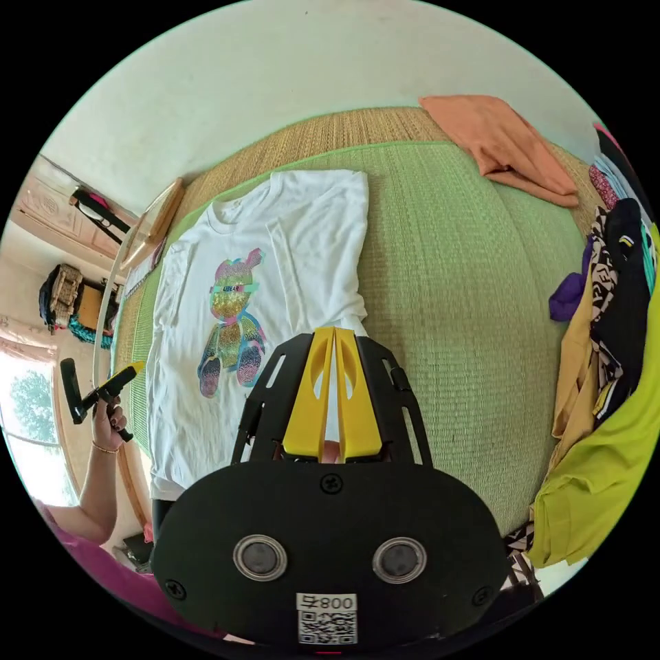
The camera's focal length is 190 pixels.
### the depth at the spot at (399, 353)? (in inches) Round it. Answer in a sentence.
The spot at (399, 353) has a depth from the camera of 8 inches.

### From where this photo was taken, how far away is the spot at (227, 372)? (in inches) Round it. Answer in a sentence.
Measured from the camera, the spot at (227, 372) is 10 inches away.

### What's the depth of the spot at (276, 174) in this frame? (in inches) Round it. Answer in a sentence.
The image puts the spot at (276, 174) at a depth of 12 inches.

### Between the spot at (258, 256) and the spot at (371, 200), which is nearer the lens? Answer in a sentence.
Of the spot at (371, 200) and the spot at (258, 256), the shallower in depth is the spot at (371, 200).

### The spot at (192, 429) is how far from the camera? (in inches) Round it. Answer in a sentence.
The spot at (192, 429) has a depth from the camera of 11 inches.

